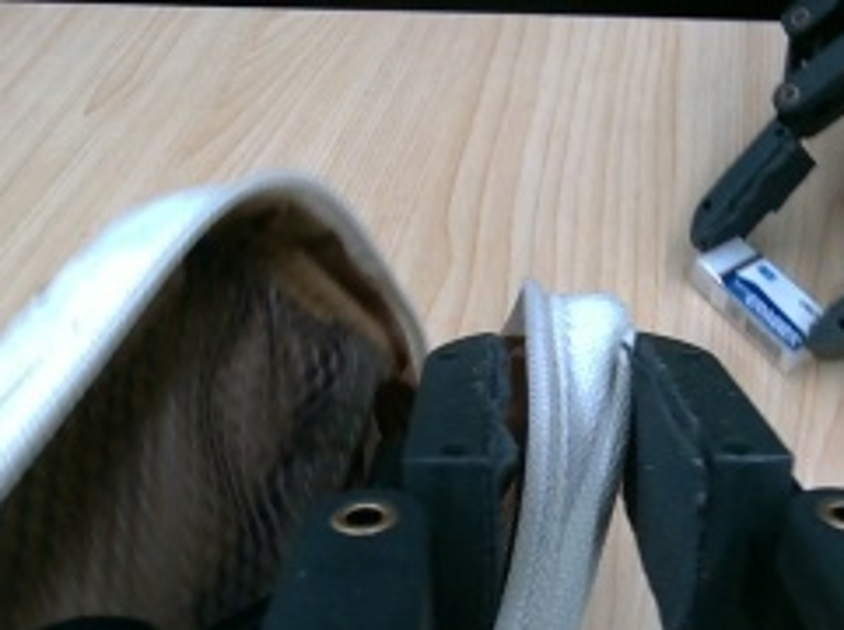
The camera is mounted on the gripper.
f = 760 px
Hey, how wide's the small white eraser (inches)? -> 0.8 in.
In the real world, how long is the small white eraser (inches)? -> 1.5 in.
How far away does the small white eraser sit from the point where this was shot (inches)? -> 8.6 in.
